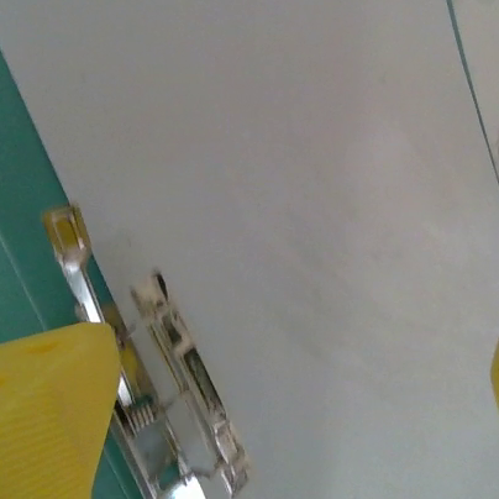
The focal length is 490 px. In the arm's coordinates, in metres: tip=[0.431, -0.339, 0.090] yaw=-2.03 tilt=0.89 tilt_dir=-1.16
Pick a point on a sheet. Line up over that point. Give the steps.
Sheet: at (279, 153)
Spot straight below the gripper: (191, 321)
Gap right in the image ~ 0.044 m
Gap up in the image ~ 0.058 m
Image right, in the arm's axes = (cos(yaw), sin(yaw)) = (cos(-2.03), sin(-2.03)) = (-0.443, -0.896)
Image up, in the arm's axes = (-sin(yaw), cos(yaw)) = (0.896, -0.443)
Move = gap right * image right + gap up * image up = 0.044 * (-0.443, -0.896) + 0.058 * (0.896, -0.443) = (0.032, -0.065) m
New position = tip + move = (0.431, -0.339) + (0.032, -0.065) = (0.463, -0.404) m
Length of the move = sqrt(0.032**2 + (-0.065)**2) = 0.072 m
Lined up before the move (within 0.02 m)? 0.072 >= 0.02, so no
